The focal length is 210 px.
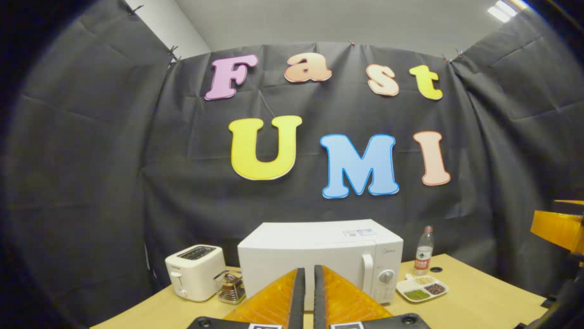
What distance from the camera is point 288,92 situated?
40.10 inches

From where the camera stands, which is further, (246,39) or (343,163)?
(246,39)

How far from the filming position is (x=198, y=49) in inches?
79.64

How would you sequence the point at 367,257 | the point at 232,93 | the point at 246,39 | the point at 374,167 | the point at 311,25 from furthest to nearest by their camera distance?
the point at 246,39
the point at 311,25
the point at 232,93
the point at 374,167
the point at 367,257

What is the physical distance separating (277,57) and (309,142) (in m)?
0.665

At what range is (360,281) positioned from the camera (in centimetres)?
43.9

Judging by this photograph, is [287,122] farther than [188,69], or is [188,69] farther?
[188,69]

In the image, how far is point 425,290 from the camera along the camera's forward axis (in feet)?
1.482

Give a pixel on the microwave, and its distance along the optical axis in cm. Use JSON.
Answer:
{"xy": [320, 254], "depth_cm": 46.2}

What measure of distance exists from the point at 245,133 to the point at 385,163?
0.701 m

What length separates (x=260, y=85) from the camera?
104.3cm

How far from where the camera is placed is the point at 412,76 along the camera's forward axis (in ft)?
3.371

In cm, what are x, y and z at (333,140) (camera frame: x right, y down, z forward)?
(19.6, -13.3, 95.3)

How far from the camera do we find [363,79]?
1016 millimetres

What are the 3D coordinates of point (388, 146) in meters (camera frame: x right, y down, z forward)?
(0.480, -0.107, 0.939)

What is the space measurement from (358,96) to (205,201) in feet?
3.212

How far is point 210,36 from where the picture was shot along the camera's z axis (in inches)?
79.93

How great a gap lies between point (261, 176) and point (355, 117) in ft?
1.863
